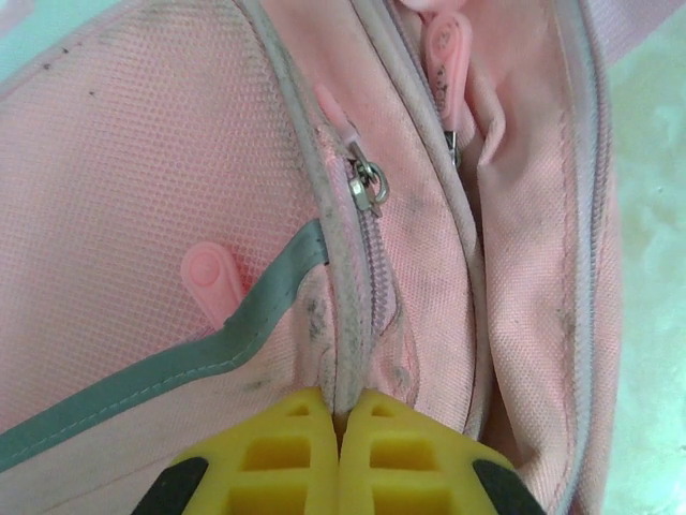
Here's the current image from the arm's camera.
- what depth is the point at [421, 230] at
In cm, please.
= 11.0
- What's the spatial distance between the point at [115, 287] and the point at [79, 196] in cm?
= 2.8
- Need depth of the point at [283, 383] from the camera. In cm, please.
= 10.3
